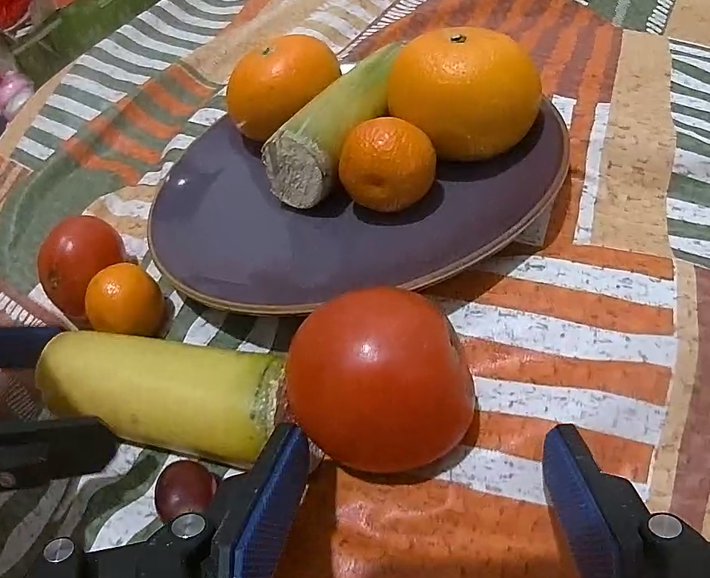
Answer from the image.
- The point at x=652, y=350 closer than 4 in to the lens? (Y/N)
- N
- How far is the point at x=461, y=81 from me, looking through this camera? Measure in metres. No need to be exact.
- 0.16 m
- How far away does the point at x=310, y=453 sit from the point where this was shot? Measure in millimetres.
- 115 mm
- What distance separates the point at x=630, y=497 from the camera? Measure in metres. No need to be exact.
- 0.07 m
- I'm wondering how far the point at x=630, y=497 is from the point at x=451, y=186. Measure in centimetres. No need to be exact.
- 14 cm
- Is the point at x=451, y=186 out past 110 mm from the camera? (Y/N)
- Y
